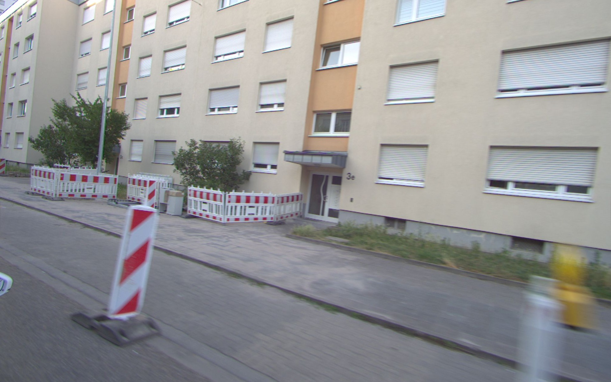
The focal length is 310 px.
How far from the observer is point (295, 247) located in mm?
8104

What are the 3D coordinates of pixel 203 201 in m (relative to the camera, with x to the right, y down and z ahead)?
(-3.58, 0.04, 10.89)

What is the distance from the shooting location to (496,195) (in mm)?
9337

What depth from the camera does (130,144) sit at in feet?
71.7

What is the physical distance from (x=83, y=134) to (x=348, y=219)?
47.6 feet

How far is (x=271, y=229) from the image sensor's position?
35.2ft

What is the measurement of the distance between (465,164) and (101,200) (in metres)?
15.1

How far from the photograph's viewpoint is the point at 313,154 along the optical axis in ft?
38.2

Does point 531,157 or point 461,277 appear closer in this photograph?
point 461,277

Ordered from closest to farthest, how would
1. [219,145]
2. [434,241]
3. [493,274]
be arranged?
1. [493,274]
2. [434,241]
3. [219,145]

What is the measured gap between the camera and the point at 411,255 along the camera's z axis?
7.84 metres

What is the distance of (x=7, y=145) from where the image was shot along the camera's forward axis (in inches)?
1208

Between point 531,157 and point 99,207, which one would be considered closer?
point 531,157

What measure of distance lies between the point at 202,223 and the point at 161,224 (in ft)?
4.85

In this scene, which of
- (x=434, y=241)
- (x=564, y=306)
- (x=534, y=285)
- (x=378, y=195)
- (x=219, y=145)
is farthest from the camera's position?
(x=219, y=145)

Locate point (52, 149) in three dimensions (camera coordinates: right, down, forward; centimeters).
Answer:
(-1828, -349, 2254)

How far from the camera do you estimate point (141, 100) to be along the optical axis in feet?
70.6

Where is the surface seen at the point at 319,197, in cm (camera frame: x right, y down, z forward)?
(58, -11, 1489)

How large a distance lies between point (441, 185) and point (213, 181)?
9.48 metres

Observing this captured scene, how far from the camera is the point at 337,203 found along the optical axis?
517 inches

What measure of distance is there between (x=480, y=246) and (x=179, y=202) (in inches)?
403

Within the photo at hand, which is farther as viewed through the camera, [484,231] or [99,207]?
[99,207]

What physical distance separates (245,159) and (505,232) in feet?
36.4
